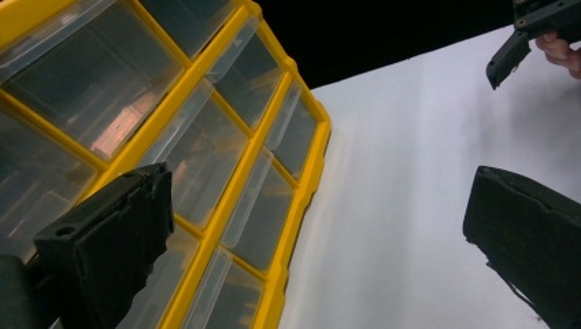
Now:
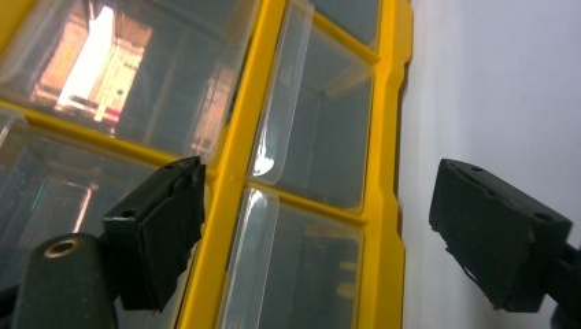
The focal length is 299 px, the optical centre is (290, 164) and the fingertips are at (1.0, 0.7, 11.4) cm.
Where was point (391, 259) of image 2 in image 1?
[275, 306]
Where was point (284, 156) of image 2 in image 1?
[240, 232]
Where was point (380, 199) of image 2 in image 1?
[279, 269]
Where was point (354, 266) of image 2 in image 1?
[254, 306]
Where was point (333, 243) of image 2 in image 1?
[247, 289]
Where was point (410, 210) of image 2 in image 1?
[293, 279]
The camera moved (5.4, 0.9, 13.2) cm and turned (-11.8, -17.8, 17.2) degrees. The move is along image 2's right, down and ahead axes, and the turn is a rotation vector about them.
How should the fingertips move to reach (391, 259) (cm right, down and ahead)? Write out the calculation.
Same point in image 1: (275, 306)
Lens distortion: small
With the camera's turn undone = (275, 306) rotated by (11.8, 17.8, -17.2) degrees = (400, 226)
Disparity in y = 226 - 259 = -33 px
Pixels from centre = 226 - 164 = 62 px
Depth = (focal length * move down - pixels from centre * move ahead) / disparity = (299 * 0.9 - 62 * 13.2) / (-33) = (269.1 - 818.4) / (-33) = -549.3 / (-33) = 16.6 cm
Right of the camera = (x - centre x) * depth / focal length = (391 - 290) * 16.6 / 299 = 5.6 cm
Down from the camera = (y - centre y) * depth / focal length = (259 - 164) * 16.6 / 299 = 5.3 cm
Offset = (right, down, depth) - fingertips = (5.6, 5.3, 16.6) - (1.0, 0.7, 11.4) = (4.6, 4.6, 5.2) cm
If I closed now, would that point be between the fingertips? no
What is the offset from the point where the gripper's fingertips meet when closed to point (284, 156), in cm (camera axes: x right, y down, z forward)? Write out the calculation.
Same point in image 1: (240, 232)
Lens distortion: small
With the camera's turn undone = (240, 232) rotated by (11.8, 17.8, -17.2) degrees = (345, 167)
Disparity in x = 345 - 284 = 61 px
Pixels from centre = 345 - 290 = 55 px
Depth = (focal length * move right - pixels from centre * move ahead) / disparity = (299 * 5.4 - 55 * 13.2) / 61 = (1614.6 - 726) / 61 = 888.6 / 61 = 14.6 cm
Right of the camera = (x - centre x) * depth / focal length = (284 - 290) * 14.6 / 299 = -0.3 cm
Down from the camera = (y - centre y) * depth / focal length = (156 - 164) * 14.6 / 299 = -0.4 cm
Offset = (right, down, depth) - fingertips = (-0.3, -0.4, 14.6) - (1.0, 0.7, 11.4) = (-1.3, -1.1, 3.2) cm
If I closed now, would that point be between the fingertips? no
